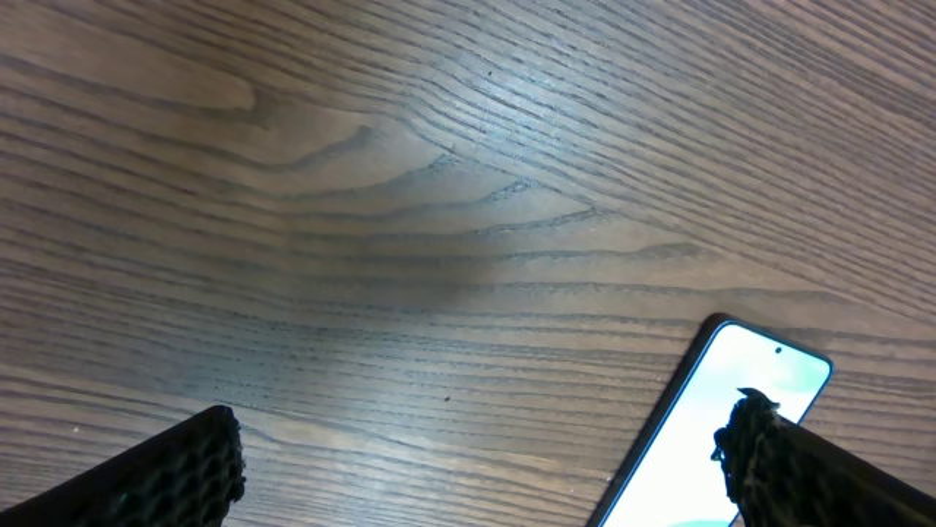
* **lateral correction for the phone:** Right 101 millimeters.
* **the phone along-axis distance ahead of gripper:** 95 millimeters.
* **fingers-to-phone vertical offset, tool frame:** Down 138 millimeters.
